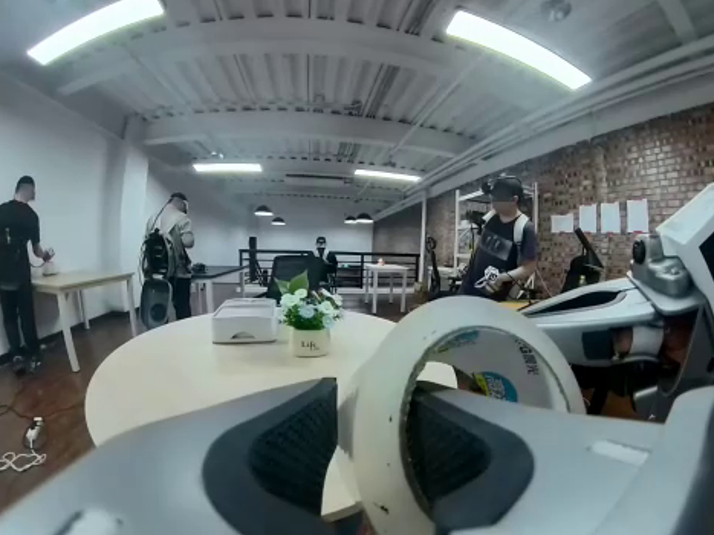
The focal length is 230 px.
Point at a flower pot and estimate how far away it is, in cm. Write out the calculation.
Location: (306, 341)
Opposite edges: (289, 343), (329, 343)
Size in the image = 329 - 289 = 40 px
True size ~ 10.9 cm
Distance = focal length * true size / size in the image = 230 * 10.9 / 40 = 62.7 cm
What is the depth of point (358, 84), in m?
2.29
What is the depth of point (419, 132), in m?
3.17
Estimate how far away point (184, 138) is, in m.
2.62
